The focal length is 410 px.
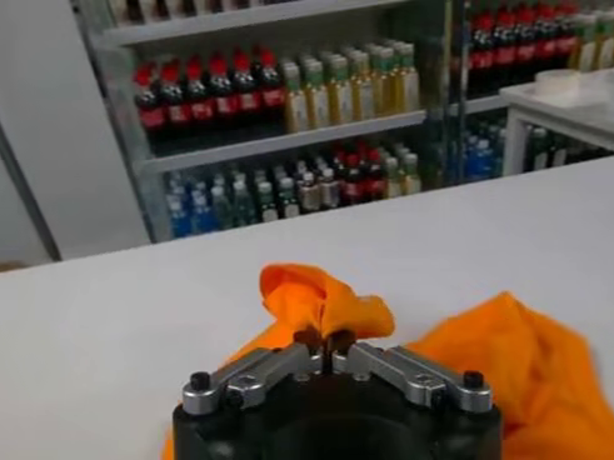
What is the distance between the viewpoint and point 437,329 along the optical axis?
377 mm

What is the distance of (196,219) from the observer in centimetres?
130.8

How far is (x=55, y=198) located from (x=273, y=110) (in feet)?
3.729

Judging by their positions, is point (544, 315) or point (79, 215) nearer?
point (544, 315)

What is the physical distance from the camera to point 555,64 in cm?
136.9

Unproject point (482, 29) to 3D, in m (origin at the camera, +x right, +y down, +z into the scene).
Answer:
(0.543, -0.621, 1.277)

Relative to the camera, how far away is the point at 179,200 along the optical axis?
133.6 cm

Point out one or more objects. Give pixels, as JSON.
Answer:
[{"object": "T-shirt", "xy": [317, 299]}]

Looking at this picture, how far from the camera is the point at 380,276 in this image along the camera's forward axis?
0.465 meters

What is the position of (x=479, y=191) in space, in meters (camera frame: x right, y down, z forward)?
(0.259, -0.057, 0.619)

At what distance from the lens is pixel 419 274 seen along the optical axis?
0.460 m

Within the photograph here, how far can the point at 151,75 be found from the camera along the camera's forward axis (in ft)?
3.945

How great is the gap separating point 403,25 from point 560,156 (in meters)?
0.733

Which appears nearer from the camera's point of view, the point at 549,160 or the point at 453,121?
the point at 453,121

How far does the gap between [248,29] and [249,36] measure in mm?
24

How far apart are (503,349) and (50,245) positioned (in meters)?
2.008

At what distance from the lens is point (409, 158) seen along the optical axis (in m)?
1.398

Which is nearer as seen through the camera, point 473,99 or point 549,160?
point 473,99
